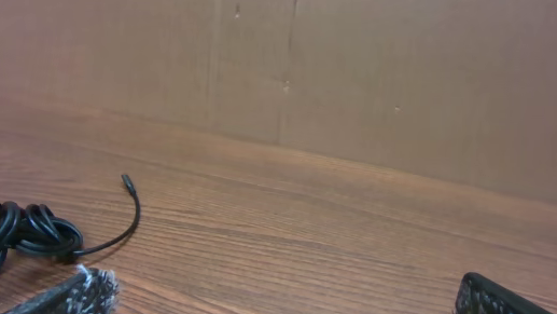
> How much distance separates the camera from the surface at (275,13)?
I'd estimate 577 millimeters.
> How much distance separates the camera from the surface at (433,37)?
I'd estimate 523 millimeters.
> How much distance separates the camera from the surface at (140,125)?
I'd estimate 680 millimeters.
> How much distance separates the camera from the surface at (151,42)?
I'd estimate 657 millimeters.
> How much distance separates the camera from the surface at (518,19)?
I'd estimate 485 millimeters.
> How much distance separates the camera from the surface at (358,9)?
I'd estimate 540 millimeters.
